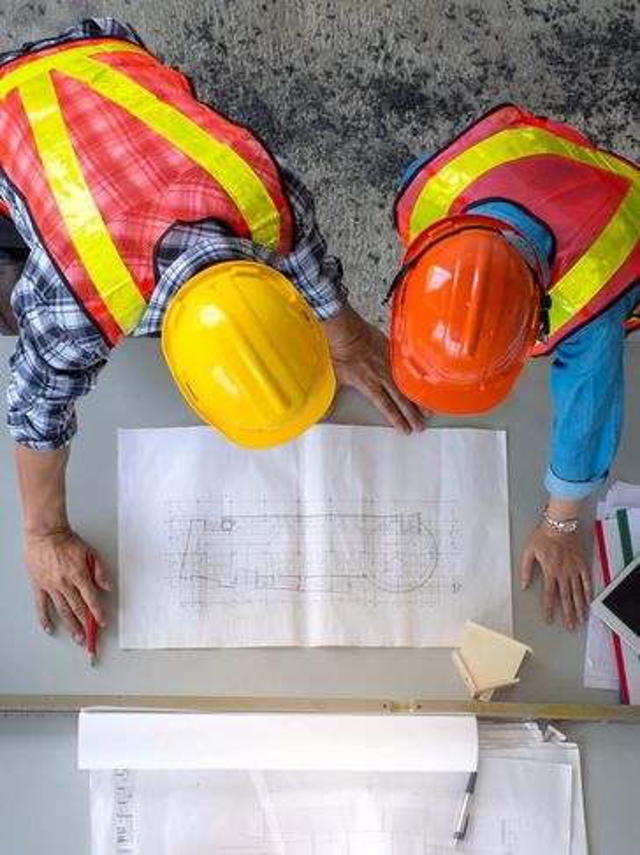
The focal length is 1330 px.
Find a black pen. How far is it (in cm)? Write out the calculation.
Pixel: (465, 810)
Edge pixels: (456, 845), (473, 773)
Size in pixels = √((473 - 456)² + (845 - 773)²) = 74 px
Actual size ≈ 11.4 cm
Distance = focal length · actual size / size in pixels = 1330 · 11.4 / 74 = 204.9 cm
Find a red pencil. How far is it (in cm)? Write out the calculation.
Pixel: (90, 614)
Edge pixels: (90, 553), (92, 664)
Size in pixels = √((92 - 90)² + (664 - 553)²) = 111 px
Actual size ≈ 17.7 cm
Distance = focal length · actual size / size in pixels = 1330 · 17.7 / 111 = 212.1 cm
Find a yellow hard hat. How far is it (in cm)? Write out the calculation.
Pixel: (248, 354)
Edge pixels: (197, 275), (299, 433)
Size in pixels = √((299 - 197)² + (433 - 275)²) = 188 px
Actual size ≈ 24.3 cm
Distance = focal length · actual size / size in pixels = 1330 · 24.3 / 188 = 171.9 cm
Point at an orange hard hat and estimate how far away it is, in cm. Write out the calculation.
Pixel: (465, 315)
Edge pixels: (445, 412), (482, 215)
Size in pixels = √((482 - 445)² + (412 - 215)²) = 200 px
Actual size ≈ 26.4 cm
Distance = focal length · actual size / size in pixels = 1330 · 26.4 / 200 = 175.6 cm
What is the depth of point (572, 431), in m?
2.02
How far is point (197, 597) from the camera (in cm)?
213.1
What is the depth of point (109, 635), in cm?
212.3
